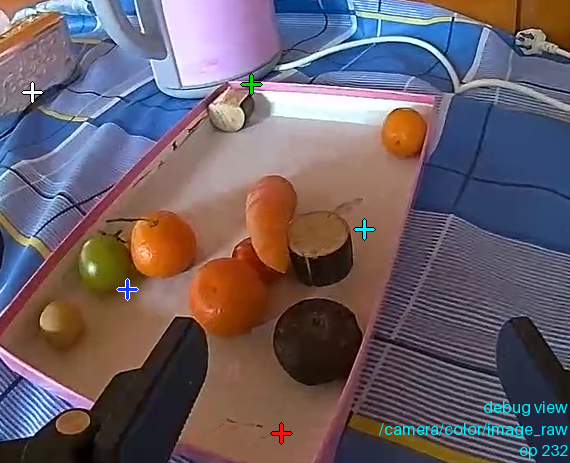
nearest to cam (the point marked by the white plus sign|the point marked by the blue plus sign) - The point marked by the blue plus sign.
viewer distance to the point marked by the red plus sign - 8.1 inches.
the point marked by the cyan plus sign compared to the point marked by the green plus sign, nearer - The point marked by the cyan plus sign.
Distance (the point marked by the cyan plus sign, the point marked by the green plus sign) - 7.4 inches.
